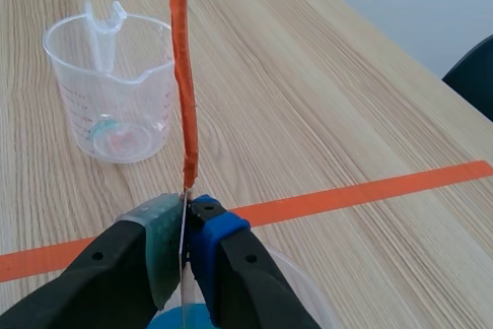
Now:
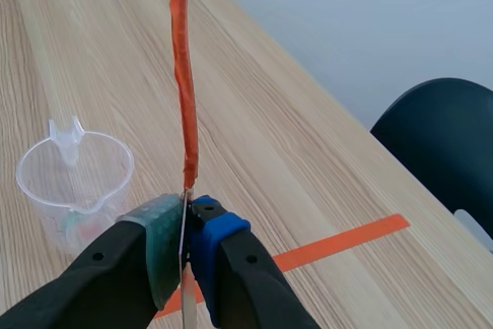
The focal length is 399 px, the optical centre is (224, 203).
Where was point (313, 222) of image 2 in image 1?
[384, 159]
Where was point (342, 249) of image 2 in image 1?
[420, 189]
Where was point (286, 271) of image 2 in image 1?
[354, 206]
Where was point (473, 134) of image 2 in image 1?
out of view
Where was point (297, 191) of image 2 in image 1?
[363, 126]
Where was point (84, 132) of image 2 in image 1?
[126, 15]
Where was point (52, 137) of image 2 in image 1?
[88, 15]
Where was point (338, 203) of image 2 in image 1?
[411, 143]
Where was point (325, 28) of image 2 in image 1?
out of view
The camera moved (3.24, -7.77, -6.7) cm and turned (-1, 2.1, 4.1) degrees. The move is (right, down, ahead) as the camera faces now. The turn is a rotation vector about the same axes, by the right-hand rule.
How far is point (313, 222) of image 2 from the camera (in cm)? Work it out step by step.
In image 1: (384, 159)
Lens distortion: small
Corrected for the turn = (384, 159) rotated by (1, -2.1, -4.1) degrees = (364, 142)
Shift in y = 142 − 222 = -80 px
Pixels from centre = 142 − 203 = -61 px
Depth = (focal length × move down − pixels from centre × move ahead) ÷ shift = (399 × (-7.77) − (-61) × (-6.7)) ÷ (-80) = (-3100.23 − 408.7) ÷ (-80) = -3508.93 ÷ (-80) = 43.9 cm
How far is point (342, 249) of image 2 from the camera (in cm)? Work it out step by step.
In image 1: (420, 189)
Lens distortion: small
Corrected for the turn = (420, 189) rotated by (1, -2.1, -4.1) degrees = (401, 169)
Shift in y = 169 − 249 = -80 px
Pixels from centre = 169 − 203 = -34 px
Depth = (focal length × move down − pixels from centre × move ahead) ÷ shift = (399 × (-7.77) − (-34) × (-6.7)) ÷ (-80) = (-3100.23 − 227.8) ÷ (-80) = -3328.03 ÷ (-80) = 41.6 cm
